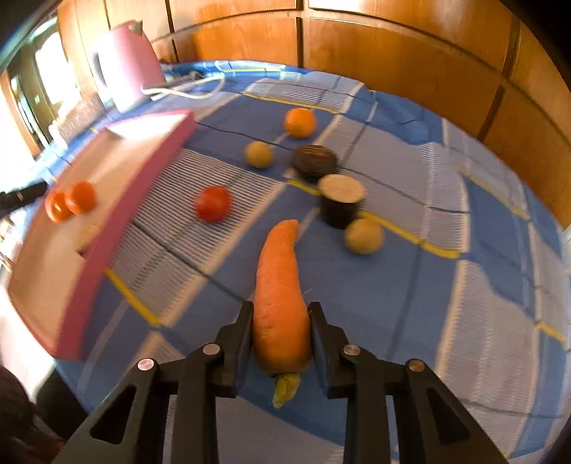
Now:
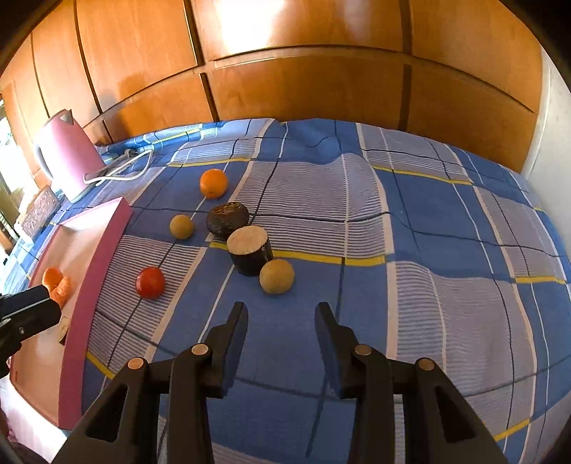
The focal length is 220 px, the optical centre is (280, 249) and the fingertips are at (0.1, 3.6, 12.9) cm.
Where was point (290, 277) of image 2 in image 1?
[377, 241]
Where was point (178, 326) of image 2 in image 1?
[241, 261]
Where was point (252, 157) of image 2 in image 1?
[340, 112]
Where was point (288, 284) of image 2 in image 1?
[374, 247]
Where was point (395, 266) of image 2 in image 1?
[466, 265]
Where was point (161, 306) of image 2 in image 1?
[220, 233]
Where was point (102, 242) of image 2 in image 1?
[155, 151]
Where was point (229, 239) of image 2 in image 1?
[322, 181]
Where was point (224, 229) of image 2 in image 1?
[310, 170]
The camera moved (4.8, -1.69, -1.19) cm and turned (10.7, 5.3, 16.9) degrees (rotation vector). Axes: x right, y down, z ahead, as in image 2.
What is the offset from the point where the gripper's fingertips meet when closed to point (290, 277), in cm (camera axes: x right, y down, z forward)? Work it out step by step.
In image 1: (377, 241)
Lens distortion: too large to triangulate
Depth ~ 16.1 cm
Right of the camera = (x - centre x) * depth / focal length = (290 - 280) * 16.1 / 220 = 0.7 cm
Down from the camera = (y - centre y) * depth / focal length = (277 - 249) * 16.1 / 220 = 2.0 cm
From the fingertips = (right, down, depth) - fingertips = (0.7, 2.0, 16.1) - (0.1, 3.6, 12.9) = (0.6, -1.6, 3.2) cm
Between the fingers? no
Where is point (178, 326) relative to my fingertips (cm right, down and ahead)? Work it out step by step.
In image 1: (241, 261)
Lens distortion: too large to triangulate
Depth ~ 15.6 cm
Right of the camera ~ -8.2 cm
Down from the camera ~ 6.2 cm
From the fingertips = (right, down, depth) - fingertips = (-8.2, 6.2, 15.6) - (0.1, 3.6, 12.9) = (-8.3, 2.6, 2.7) cm
Between the fingers? no
